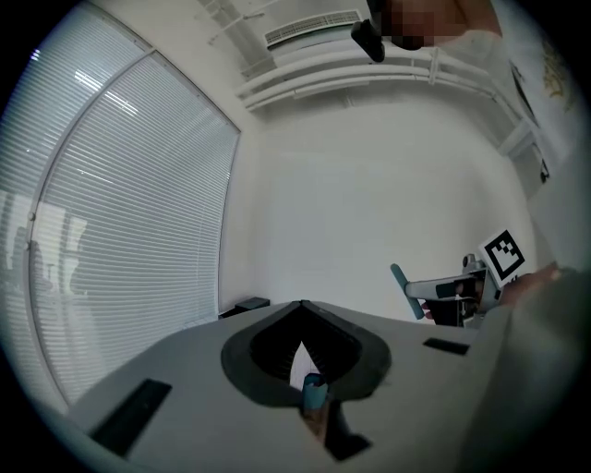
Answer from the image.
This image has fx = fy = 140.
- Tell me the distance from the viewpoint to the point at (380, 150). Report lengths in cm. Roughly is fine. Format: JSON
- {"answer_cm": 92}
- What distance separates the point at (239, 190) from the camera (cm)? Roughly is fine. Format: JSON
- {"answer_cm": 112}
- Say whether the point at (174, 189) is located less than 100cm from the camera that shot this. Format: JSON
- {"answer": true}
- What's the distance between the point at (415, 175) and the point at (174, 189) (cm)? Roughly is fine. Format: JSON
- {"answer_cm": 161}
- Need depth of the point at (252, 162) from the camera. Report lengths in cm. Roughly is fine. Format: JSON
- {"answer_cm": 129}
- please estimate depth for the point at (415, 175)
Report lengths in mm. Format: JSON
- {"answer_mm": 805}
